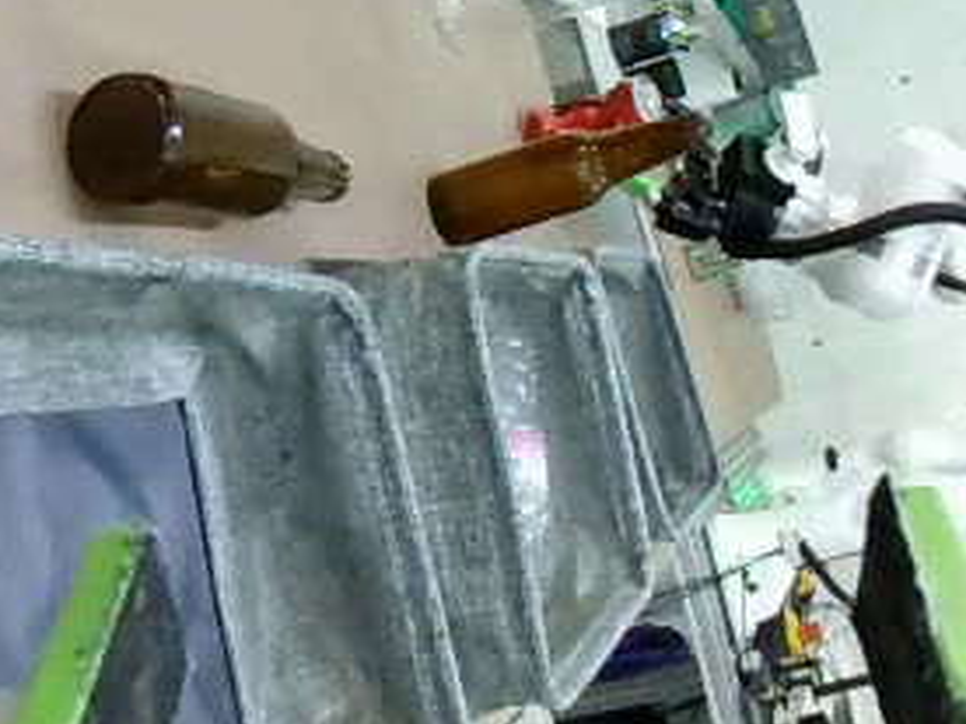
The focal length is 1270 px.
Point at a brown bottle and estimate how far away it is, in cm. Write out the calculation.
Location: (145, 141)
Edge pixels: (203, 205), (213, 93)
Size in the image = √((213 - 203)² + (205 - 93)²) = 112 px
True size ≈ 4.7 cm
Distance = focal length × true size / size in the image = 1270 × 4.7 / 112 = 53.3 cm
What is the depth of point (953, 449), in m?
2.135
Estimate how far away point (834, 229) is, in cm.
110.9
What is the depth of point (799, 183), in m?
1.117
